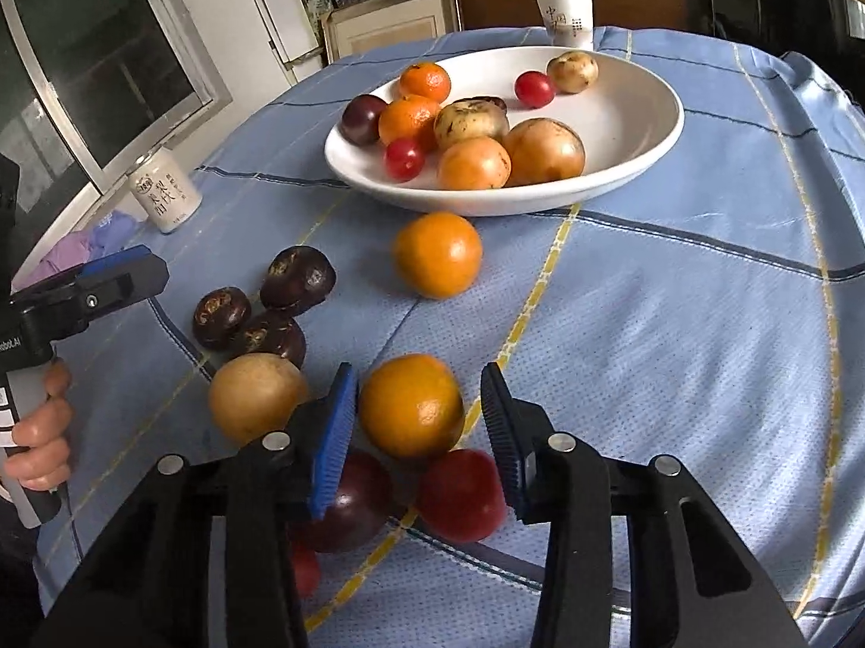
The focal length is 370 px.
Which is at less depth: the red fruit at pixel x=459, y=504 or the white bowl at pixel x=628, y=120?
Answer: I'd say the red fruit.
How wide is the orange fruit at pixel x=436, y=252, for grasping purposes?
Answer: Best guess: 3.7 cm.
How far is the orange fruit at pixel x=436, y=252 located from the white patterned can at pixel x=162, y=187?
Answer: 33.1 cm
distance camera the paper cup at pixel x=565, y=7
Answer: That's 30.2 cm.
